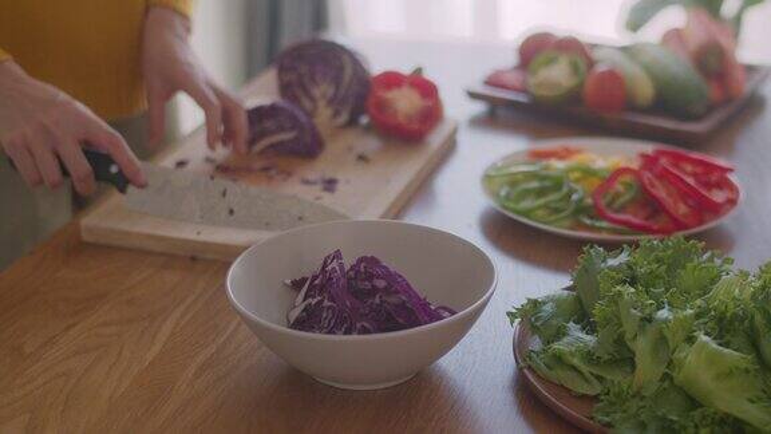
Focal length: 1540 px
Input: Could a parallel gripper set to 0.025m close around the knife?
Output: No
Input: Where along the depth axis is the knife, counting from the camera? Roughly is fine.
Output: 1.4m
